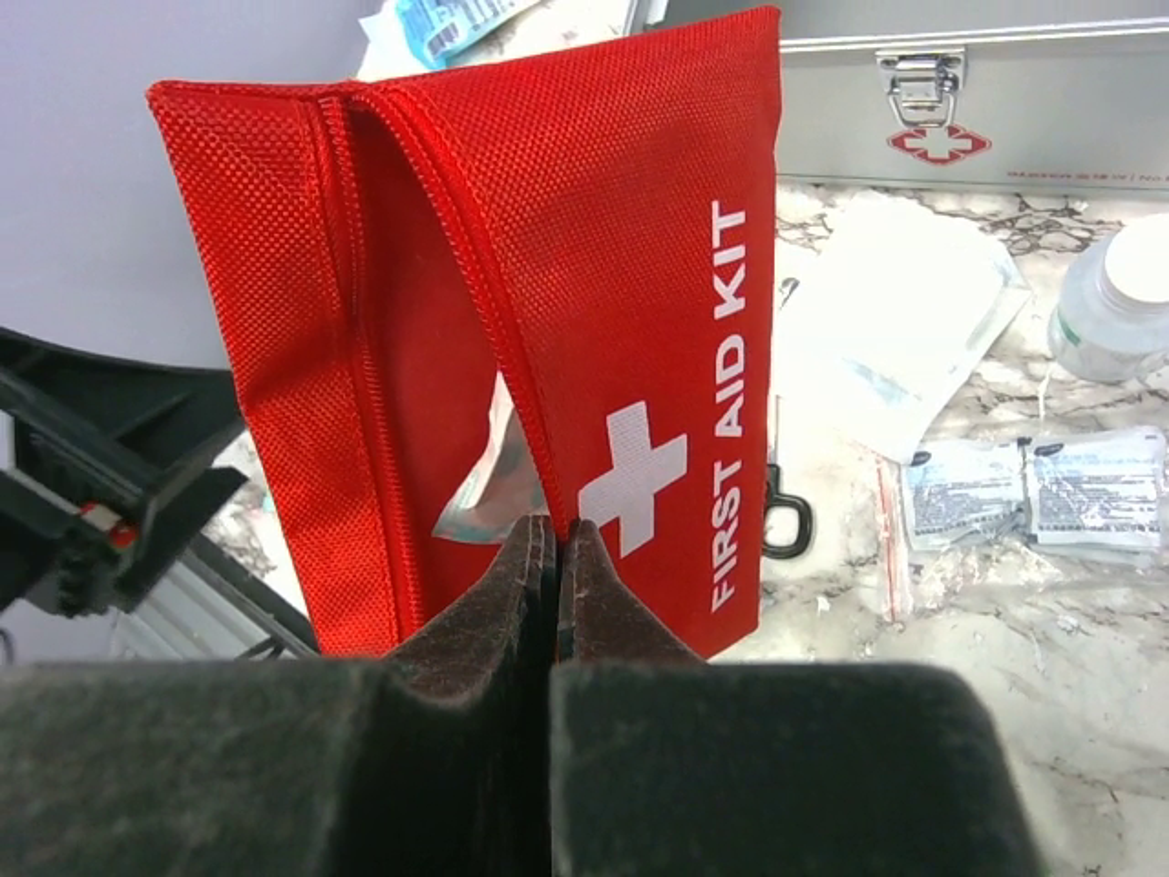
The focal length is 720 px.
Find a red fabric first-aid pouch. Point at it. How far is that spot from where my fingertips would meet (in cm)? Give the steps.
Where the fingertips would meet: pixel (562, 537), depth: about 14.9 cm
Red fabric first-aid pouch: pixel (550, 220), depth: about 11.8 cm
Forward = object depth - fingertip depth = 11.8 - 14.9 = -3.1 cm
Right of the fingertips: about -0.1 cm
Down from the fingertips: about -5.6 cm
Total distance = sqrt(forward^2 + right^2 + down^2) = sqrt((-3.1)^2 + (-0.1)^2 + (-5.6)^2) = 6.4 cm
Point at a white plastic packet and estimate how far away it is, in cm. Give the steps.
Location: (906, 296)
Opposite edges: (830, 420), (958, 220)
Span in the image = sqrt((958 - 830)^2 + (420 - 220)^2) = 237 px
Real span: about 11.4 cm
Distance from the camera = focal length * real span / span in the image = 720 * 11.4 / 237 = 34.6 cm
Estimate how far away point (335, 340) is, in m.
0.138
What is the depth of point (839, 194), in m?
0.373
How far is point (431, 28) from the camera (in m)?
0.503
